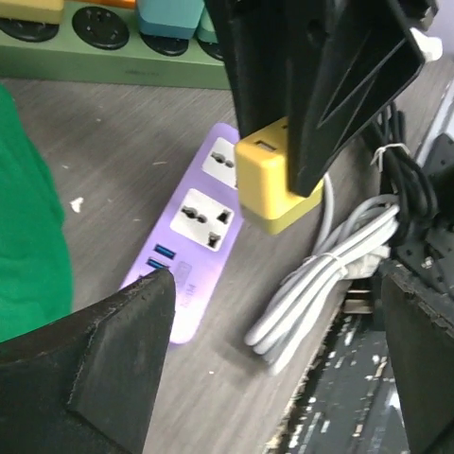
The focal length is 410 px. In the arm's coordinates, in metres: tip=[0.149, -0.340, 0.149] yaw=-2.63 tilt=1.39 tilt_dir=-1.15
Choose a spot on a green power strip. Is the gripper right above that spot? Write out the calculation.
Green power strip: pixel (61, 59)
Going straight down, the gripper lands at: (195, 338)
Gap right in the picture ~ -0.109 m
Gap up in the picture ~ 0.170 m
Picture right, in the arm's axes = (cos(yaw), sin(yaw)) = (cos(-2.63), sin(-2.63)) = (-0.872, -0.490)
Picture up, in the arm's axes = (-sin(yaw), cos(yaw)) = (0.490, -0.872)
Move = gap right * picture right + gap up * picture up = -0.109 * (-0.872, -0.490) + 0.170 * (0.490, -0.872) = (0.178, -0.095) m
New position = tip + move = (0.149, -0.340) + (0.178, -0.095) = (0.327, -0.435) m
Distance to move = sqrt(0.178**2 + (-0.095)**2) = 0.202 m
Lined up (within 0.02 m)? 0.202 >= 0.02, so no
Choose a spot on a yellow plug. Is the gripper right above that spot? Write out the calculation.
Yellow plug: pixel (273, 207)
Going straight down, the gripper lands at: (195, 338)
Gap right in the picture ~ 0.008 m
Gap up in the picture ~ 0.043 m
Picture right, in the arm's axes = (cos(yaw), sin(yaw)) = (cos(-2.63), sin(-2.63)) = (-0.872, -0.490)
Picture up, in the arm's axes = (-sin(yaw), cos(yaw)) = (0.490, -0.872)
Move = gap right * picture right + gap up * picture up = 0.008 * (-0.872, -0.490) + 0.043 * (0.490, -0.872) = (0.014, -0.041) m
New position = tip + move = (0.149, -0.340) + (0.014, -0.041) = (0.163, -0.381) m
Distance to move = sqrt(0.014**2 + (-0.041)**2) = 0.043 m
Lined up (within 0.02 m)? 0.043 >= 0.02, so no
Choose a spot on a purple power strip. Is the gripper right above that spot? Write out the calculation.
Purple power strip: pixel (193, 235)
Going straight down, the gripper lands at: (195, 338)
Gap right in the picture ~ -0.009 m
Gap up in the picture ~ 0.062 m
Picture right, in the arm's axes = (cos(yaw), sin(yaw)) = (cos(-2.63), sin(-2.63)) = (-0.872, -0.490)
Picture up, in the arm's axes = (-sin(yaw), cos(yaw)) = (0.490, -0.872)
Move = gap right * picture right + gap up * picture up = -0.009 * (-0.872, -0.490) + 0.062 * (0.490, -0.872) = (0.038, -0.050) m
New position = tip + move = (0.149, -0.340) + (0.038, -0.050) = (0.187, -0.390) m
Distance to move = sqrt(0.038**2 + (-0.050)**2) = 0.063 m
Lined up (within 0.02 m)? 0.063 >= 0.02, so no
